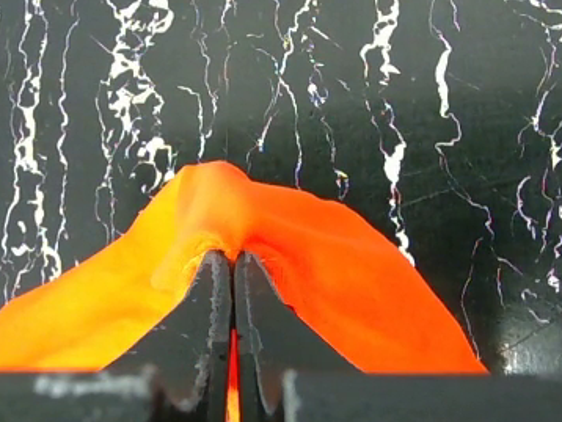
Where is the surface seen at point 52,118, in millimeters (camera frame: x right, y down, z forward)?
(-202, -82, 528)

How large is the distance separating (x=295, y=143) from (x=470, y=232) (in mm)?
137

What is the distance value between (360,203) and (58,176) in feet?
0.852

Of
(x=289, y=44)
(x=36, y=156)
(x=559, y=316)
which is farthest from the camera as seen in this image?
(x=36, y=156)

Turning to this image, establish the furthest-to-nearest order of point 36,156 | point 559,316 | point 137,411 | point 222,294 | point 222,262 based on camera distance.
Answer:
point 36,156 → point 559,316 → point 222,262 → point 222,294 → point 137,411

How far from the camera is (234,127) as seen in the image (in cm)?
47.3

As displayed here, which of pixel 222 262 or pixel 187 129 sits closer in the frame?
pixel 222 262

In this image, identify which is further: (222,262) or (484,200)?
(484,200)

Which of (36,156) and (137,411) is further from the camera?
(36,156)

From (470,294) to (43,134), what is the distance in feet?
1.226

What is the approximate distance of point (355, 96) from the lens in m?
0.448

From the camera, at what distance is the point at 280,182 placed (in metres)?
0.455

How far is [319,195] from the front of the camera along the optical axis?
1.457 feet

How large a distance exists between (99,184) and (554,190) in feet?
1.115

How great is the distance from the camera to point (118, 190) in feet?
1.627

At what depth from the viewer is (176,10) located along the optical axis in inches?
19.92

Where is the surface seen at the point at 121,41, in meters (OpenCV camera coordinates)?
(-0.138, -0.147, 0.518)

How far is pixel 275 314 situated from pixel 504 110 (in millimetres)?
357

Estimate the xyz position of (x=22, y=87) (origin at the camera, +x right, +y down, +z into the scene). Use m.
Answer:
(-0.237, -0.113, 0.544)

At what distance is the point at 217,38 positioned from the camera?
49.0 centimetres

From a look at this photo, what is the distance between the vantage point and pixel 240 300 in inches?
4.39

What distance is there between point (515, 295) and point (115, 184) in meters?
0.309

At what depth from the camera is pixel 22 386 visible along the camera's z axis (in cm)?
3.4
